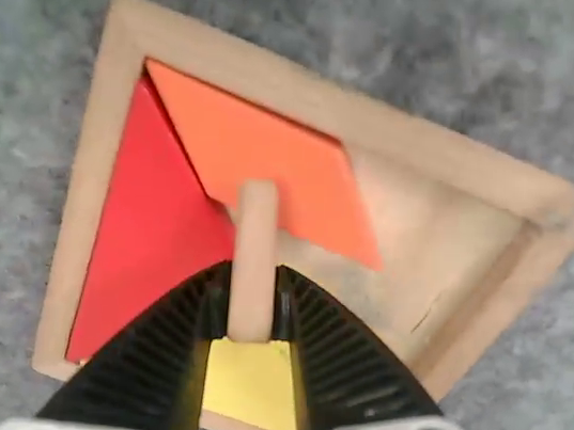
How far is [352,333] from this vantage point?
0.337 ft

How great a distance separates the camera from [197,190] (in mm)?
120

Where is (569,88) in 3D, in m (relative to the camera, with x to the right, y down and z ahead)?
(0.065, -0.030, 0.112)

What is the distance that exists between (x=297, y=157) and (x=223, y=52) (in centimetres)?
2.9

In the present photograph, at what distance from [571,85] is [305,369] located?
0.088 m

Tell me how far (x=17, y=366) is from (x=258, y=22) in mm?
142

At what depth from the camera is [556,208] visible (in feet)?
0.369

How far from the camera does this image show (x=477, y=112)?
0.379 feet

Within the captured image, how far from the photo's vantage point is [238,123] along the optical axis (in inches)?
4.33

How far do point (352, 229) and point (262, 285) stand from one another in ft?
0.093

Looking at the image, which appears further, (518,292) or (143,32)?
(518,292)

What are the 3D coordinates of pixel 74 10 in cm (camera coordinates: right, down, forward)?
(-4.8, -4.7, 10.9)

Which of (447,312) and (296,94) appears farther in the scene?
(447,312)

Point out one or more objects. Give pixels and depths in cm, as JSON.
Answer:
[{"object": "orange triangle", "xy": [263, 160], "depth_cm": 11.5}, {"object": "red triangle", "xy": [144, 235], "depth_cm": 12.7}, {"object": "square wooden tray", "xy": [358, 117], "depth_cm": 10.7}]

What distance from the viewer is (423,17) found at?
0.347 feet

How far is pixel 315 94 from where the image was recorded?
10.5 cm

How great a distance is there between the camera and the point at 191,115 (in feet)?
0.361
